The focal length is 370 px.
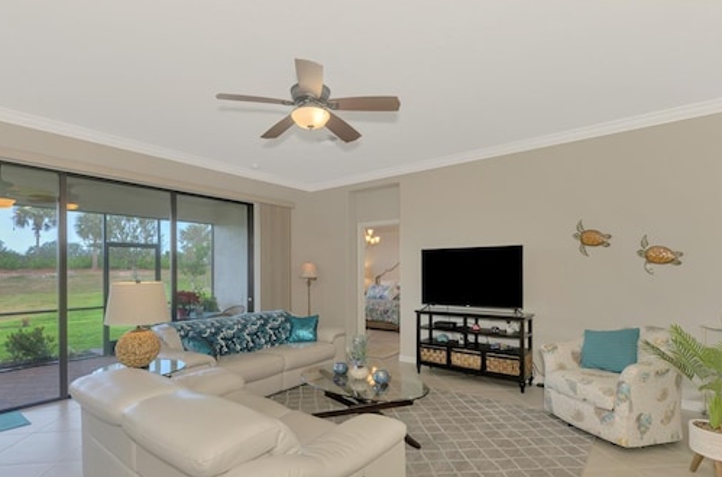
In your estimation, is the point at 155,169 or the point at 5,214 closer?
the point at 5,214

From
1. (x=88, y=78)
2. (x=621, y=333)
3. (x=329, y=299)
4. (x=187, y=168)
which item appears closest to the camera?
(x=88, y=78)

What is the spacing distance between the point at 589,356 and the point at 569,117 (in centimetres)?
232

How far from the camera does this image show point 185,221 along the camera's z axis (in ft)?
16.6

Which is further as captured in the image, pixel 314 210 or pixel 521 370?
pixel 314 210

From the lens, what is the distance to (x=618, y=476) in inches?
96.4

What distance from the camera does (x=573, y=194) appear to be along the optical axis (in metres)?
4.32

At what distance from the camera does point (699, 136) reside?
147 inches

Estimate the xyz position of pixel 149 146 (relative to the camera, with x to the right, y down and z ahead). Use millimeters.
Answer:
(-2507, -1071, 4405)

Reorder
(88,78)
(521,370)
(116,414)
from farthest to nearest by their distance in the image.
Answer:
(521,370) → (88,78) → (116,414)

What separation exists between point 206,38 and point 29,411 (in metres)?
3.78

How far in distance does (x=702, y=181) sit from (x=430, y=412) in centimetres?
334

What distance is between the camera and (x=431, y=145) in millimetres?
4640

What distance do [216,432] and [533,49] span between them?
2.93 meters

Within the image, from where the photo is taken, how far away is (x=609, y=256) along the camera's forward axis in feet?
13.4

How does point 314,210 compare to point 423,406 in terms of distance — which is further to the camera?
point 314,210

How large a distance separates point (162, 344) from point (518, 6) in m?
3.80

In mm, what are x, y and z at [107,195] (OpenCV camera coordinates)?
(-2998, -492, 4335)

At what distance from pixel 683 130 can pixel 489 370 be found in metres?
3.05

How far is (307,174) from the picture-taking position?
5841 mm

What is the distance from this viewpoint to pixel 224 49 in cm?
255

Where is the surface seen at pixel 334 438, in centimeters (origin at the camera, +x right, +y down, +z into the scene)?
(-11, 86, 154)

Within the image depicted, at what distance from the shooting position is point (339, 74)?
9.50 ft
